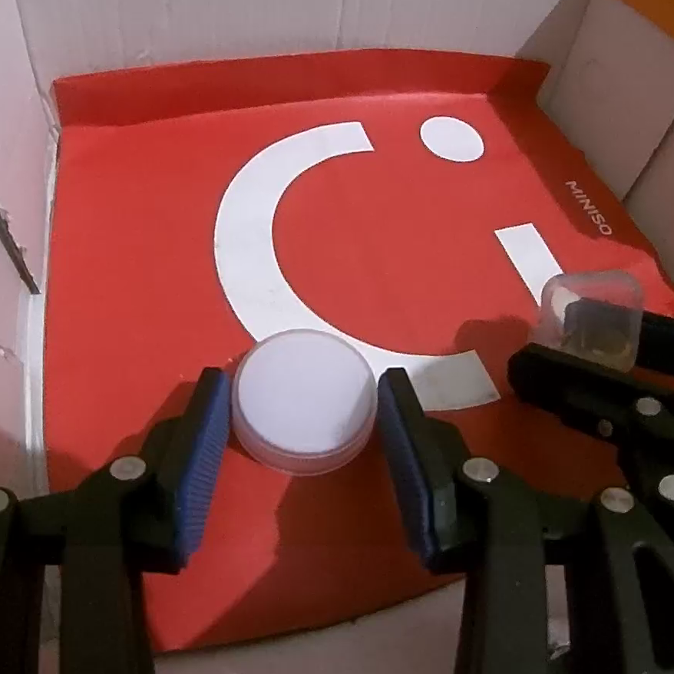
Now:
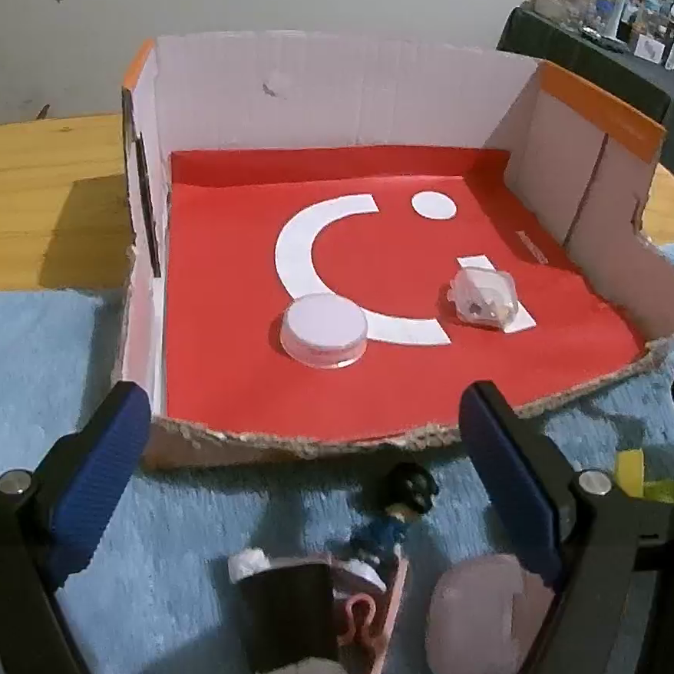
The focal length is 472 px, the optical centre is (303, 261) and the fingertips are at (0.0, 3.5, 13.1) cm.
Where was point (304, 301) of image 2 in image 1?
[267, 351]
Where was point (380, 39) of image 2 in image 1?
out of view
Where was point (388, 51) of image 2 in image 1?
out of view
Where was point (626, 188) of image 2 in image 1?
out of view
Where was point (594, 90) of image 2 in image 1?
out of view
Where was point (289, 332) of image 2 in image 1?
[246, 423]
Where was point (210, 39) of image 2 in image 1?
out of view
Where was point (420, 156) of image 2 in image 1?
[428, 66]
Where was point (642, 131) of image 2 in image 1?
out of view
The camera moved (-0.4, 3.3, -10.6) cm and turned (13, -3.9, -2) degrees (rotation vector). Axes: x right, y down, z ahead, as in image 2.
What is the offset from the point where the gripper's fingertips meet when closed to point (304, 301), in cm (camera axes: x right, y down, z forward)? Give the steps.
In image 1: (267, 351)
Lens distortion: small
With the camera's turn undone = (267, 351) rotated by (-13, 3.9, 2) degrees = (293, 468)
Shift in y = 468 - 301 = 167 px
Pixels from centre = 468 - 261 = 207 px
Depth = (focal length · move down - pixels from centre · move ahead) / shift = (472 · 3.3 - 207 · (-10.6)) / 167 = (1557.6 - (-2194.2)) / 167 = 3751.8 / 167 = 22.5 cm
Right of the camera = (x - centre x) · depth / focal length = (304 - 303) · 22.5 / 472 = 0.0 cm
Down from the camera = (y - centre y) · depth / focal length = (301 - 261) · 22.5 / 472 = 1.9 cm
Offset = (right, down, depth) - fingertips = (0.0, 1.9, 22.5) - (0.0, 3.5, 13.1) = (0.0, -1.6, 9.4) cm
Between the fingers? no
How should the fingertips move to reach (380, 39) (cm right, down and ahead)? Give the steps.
In image 1: out of view, so can't triangulate
Depth ≈ 28.3 cm
Right of the camera ≈ 5.0 cm
Down from the camera ≈ -14.6 cm
Offset = (right, down, depth) - fingertips = (5.0, -14.6, 28.3) - (0.0, 3.5, 13.1) = (5.0, -18.1, 15.2) cm
Between the fingers? no
